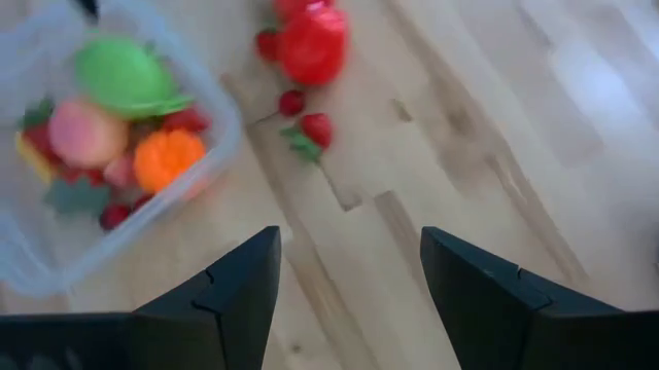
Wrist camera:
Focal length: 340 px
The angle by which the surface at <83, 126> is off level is 18 deg.
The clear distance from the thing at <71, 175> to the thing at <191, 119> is 5.7 centimeters.
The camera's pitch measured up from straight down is 11 deg.
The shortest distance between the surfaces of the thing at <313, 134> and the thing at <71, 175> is 13.7 centimeters.
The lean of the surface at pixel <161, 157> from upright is 84 deg.
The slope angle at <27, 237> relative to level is 0 deg.
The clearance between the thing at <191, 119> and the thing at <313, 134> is 6.1 centimeters.
